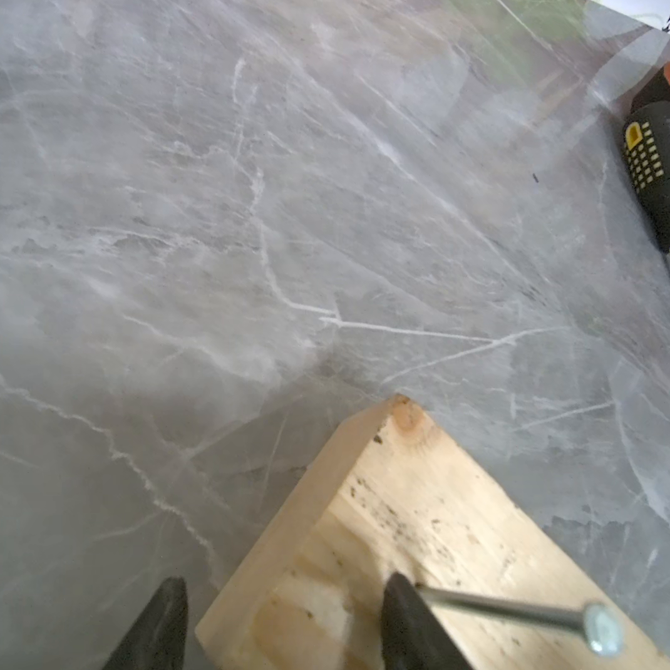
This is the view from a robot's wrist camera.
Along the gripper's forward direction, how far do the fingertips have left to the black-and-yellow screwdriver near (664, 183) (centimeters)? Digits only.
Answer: 21.6
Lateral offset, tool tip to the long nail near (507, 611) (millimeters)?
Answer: 42 to the right
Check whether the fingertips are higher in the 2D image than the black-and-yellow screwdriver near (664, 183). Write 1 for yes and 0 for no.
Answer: 0
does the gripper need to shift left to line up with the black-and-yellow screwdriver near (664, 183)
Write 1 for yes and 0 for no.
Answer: 0
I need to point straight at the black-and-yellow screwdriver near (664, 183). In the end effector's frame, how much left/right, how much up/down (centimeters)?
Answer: 23.6 to the right, 6.4 up
